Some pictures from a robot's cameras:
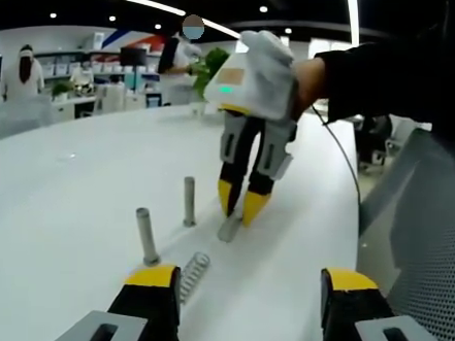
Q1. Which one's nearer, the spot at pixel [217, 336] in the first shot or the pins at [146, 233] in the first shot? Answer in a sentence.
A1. That's the spot at pixel [217, 336] in the first shot.

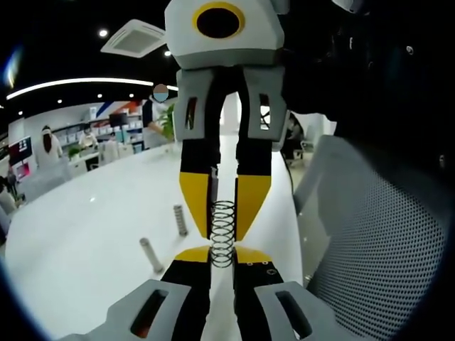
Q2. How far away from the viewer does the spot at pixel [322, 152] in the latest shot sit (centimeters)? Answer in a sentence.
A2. The camera is 27.8 cm from the spot at pixel [322, 152] in the latest shot.

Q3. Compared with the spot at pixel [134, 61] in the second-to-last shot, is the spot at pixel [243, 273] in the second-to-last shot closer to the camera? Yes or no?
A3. Yes

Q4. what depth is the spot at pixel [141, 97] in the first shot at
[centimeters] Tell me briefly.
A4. About 310.6 cm from the camera.

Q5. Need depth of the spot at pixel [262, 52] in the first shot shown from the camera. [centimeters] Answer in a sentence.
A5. The spot at pixel [262, 52] in the first shot shown sits about 15.1 cm away.

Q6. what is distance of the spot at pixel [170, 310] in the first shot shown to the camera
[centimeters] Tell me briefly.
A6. Approximately 7.6 cm.

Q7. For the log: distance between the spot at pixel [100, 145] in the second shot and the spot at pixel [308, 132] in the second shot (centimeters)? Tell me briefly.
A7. Straight line: 460.6 cm.

